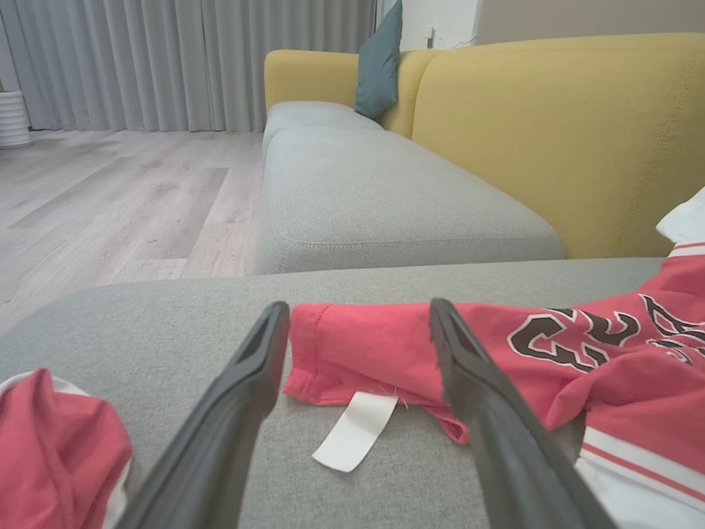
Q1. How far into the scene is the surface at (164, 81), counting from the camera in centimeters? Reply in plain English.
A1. Estimated at 317 centimetres.

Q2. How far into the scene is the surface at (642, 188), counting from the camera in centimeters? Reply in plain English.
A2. Estimated at 58 centimetres.

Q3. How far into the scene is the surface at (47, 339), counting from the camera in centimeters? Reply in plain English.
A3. Estimated at 30 centimetres.

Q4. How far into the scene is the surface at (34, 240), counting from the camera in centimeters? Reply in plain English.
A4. Estimated at 126 centimetres.

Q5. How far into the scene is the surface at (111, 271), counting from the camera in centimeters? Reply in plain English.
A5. Estimated at 110 centimetres.

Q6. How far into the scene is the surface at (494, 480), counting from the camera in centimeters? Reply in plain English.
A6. Estimated at 6 centimetres.

